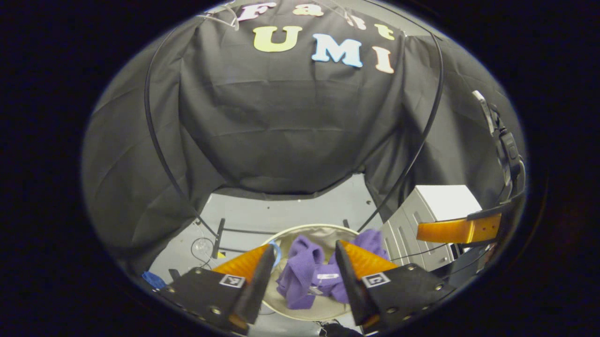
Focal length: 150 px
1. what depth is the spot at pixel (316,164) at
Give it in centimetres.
105.5 centimetres
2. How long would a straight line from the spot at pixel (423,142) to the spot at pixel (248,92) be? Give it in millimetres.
917 millimetres
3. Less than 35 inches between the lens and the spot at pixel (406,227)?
Yes
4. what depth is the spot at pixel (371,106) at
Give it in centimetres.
88.8 centimetres
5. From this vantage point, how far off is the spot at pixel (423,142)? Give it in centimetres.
35.9 centimetres
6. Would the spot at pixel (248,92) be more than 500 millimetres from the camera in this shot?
Yes
